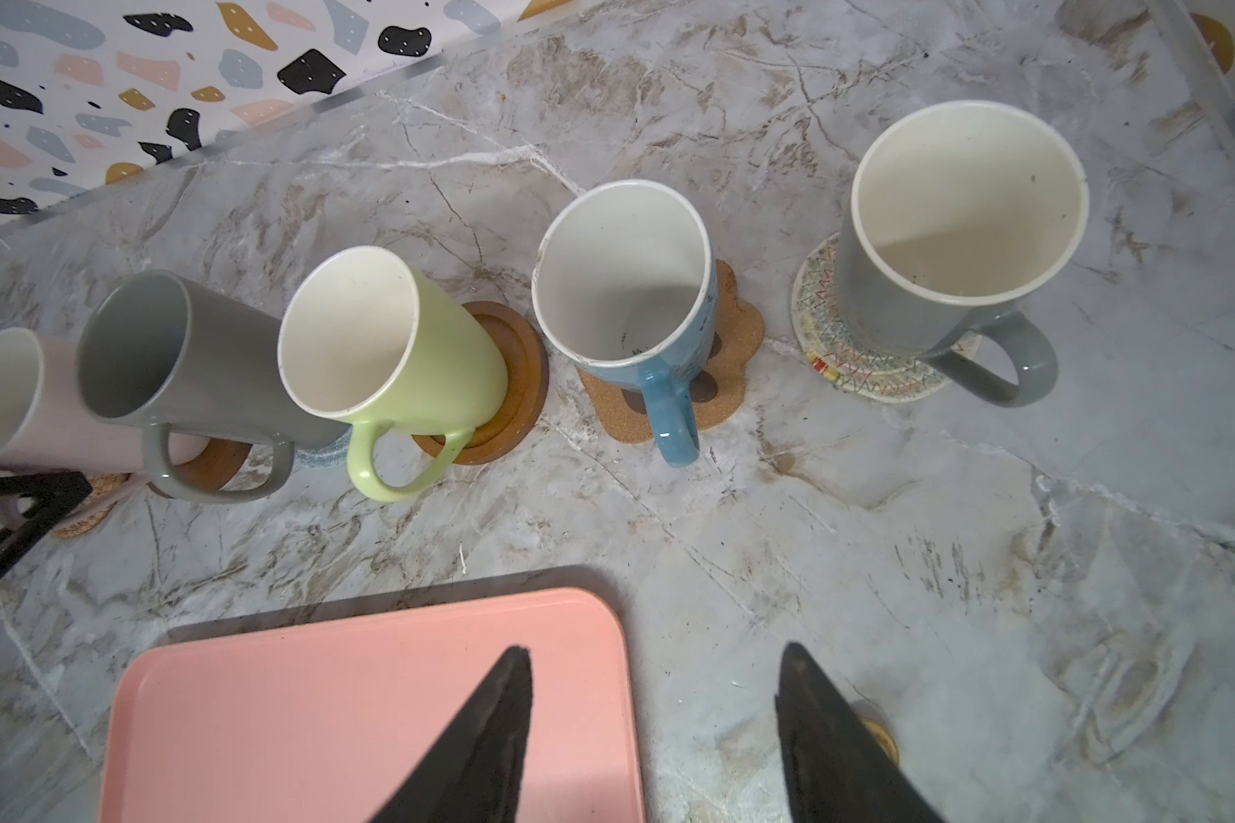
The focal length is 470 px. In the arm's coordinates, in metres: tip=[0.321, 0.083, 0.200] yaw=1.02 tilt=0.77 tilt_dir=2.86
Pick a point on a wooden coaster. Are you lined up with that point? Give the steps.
Wooden coaster: at (519, 343)
Going straight down, the gripper lands at: (728, 585)
Gap right in the image ≈ -0.135 m
Gap up in the image ≈ 0.146 m
Image right, in the arm's axes = (cos(yaw), sin(yaw)) = (cos(1.02), sin(1.02)) = (0.523, 0.852)
Image up, in the arm's axes = (-sin(yaw), cos(yaw)) = (-0.852, 0.523)
Move = gap right * image right + gap up * image up = -0.135 * (0.523, 0.852) + 0.146 * (-0.852, 0.523) = (-0.195, -0.039) m
Target = tip + move = (0.321, 0.083) + (-0.195, -0.039) = (0.126, 0.044) m
Length of the move = sqrt((-0.195)^2 + (-0.039)^2) = 0.199 m
Lined up (within 0.02 m)? 0.199 >= 0.02, so no
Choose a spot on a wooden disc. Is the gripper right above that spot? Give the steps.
Wooden disc: at (218, 461)
Going straight down, the gripper lands at: (728, 585)
Gap right in the image ≈ -0.386 m
Gap up in the image ≈ 0.080 m
Image right, in the arm's axes = (cos(yaw), sin(yaw)) = (cos(1.02), sin(1.02)) = (0.523, 0.852)
Image up, in the arm's axes = (-sin(yaw), cos(yaw)) = (-0.852, 0.523)
Move = gap right * image right + gap up * image up = -0.386 * (0.523, 0.852) + 0.080 * (-0.852, 0.523) = (-0.270, -0.287) m
Target = tip + move = (0.321, 0.083) + (-0.270, -0.287) = (0.051, -0.204) m
Length of the move = sqrt((-0.270)^2 + (-0.287)^2) = 0.394 m
Lined up (within 0.02 m)? 0.394 >= 0.02, so no
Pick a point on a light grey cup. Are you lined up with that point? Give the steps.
Light grey cup: at (966, 216)
Going straight down, the gripper lands at: (728, 585)
Gap right in the image ≈ 0.125 m
Gap up in the image ≈ 0.163 m
Image right, in the arm's axes = (cos(yaw), sin(yaw)) = (cos(1.02), sin(1.02)) = (0.523, 0.852)
Image up, in the arm's axes = (-sin(yaw), cos(yaw)) = (-0.852, 0.523)
Move = gap right * image right + gap up * image up = 0.125 * (0.523, 0.852) + 0.163 * (-0.852, 0.523) = (-0.074, 0.192) m
Target = tip + move = (0.321, 0.083) + (-0.074, 0.192) = (0.247, 0.275) m
Length of the move = sqrt((-0.074)^2 + 0.192^2) = 0.206 m
Lined up (within 0.02 m)? 0.206 >= 0.02, so no
